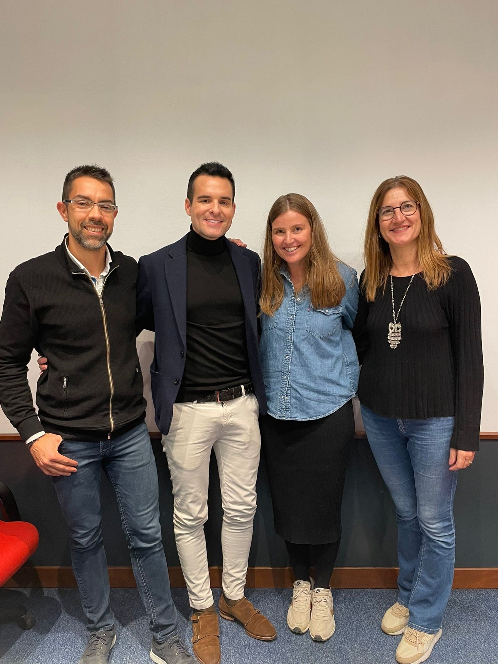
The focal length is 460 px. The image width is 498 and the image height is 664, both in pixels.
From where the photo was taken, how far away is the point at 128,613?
7.12ft

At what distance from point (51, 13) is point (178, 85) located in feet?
2.17

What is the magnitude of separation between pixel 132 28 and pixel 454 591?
10.3ft

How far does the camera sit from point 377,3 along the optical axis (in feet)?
6.87

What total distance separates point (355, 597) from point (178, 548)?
0.95 meters

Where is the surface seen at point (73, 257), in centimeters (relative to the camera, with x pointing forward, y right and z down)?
(169, -65, -28)

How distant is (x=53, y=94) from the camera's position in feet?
7.02

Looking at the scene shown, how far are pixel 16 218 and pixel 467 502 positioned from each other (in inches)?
104

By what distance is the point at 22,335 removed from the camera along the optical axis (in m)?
1.66

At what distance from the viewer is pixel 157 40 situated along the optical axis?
83.0 inches

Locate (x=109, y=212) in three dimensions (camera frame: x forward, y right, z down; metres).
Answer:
(1.71, -0.52, -0.45)

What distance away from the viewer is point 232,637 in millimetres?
2023

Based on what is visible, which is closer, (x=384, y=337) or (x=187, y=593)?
(x=384, y=337)

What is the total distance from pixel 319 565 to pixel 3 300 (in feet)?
6.34

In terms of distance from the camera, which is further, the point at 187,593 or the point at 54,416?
the point at 187,593

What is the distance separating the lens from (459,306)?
171 centimetres

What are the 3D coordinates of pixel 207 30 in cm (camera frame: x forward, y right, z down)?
(210, -19, -139)

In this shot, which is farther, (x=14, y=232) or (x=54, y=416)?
(x=14, y=232)

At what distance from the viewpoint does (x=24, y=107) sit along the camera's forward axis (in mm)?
2145

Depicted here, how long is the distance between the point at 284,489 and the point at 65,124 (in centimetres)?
198

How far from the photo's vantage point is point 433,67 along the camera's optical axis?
7.01 ft
